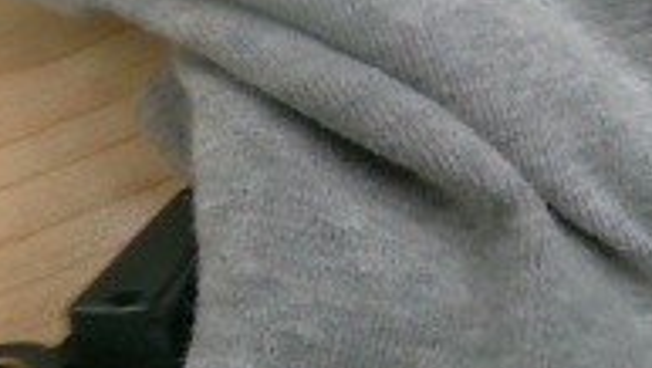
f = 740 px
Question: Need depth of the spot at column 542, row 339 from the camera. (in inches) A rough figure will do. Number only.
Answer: 3

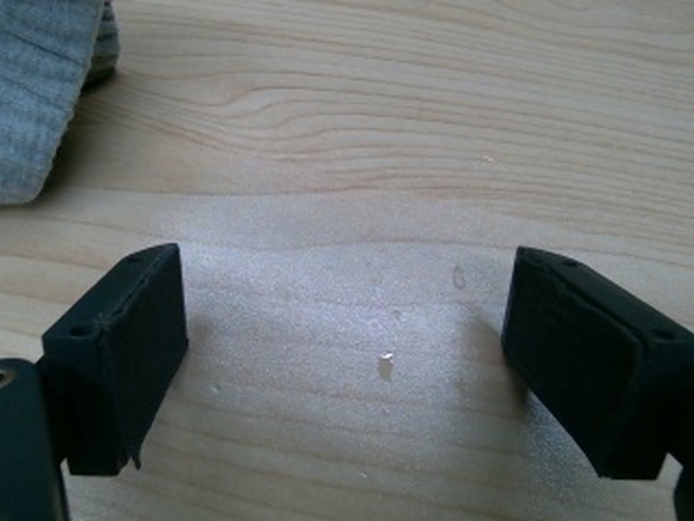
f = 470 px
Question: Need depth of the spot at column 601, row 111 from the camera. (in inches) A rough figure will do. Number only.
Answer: 6

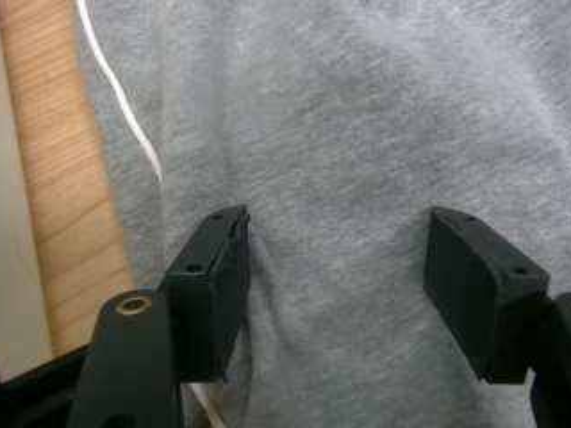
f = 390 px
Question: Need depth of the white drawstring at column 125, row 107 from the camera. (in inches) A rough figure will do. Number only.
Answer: 4

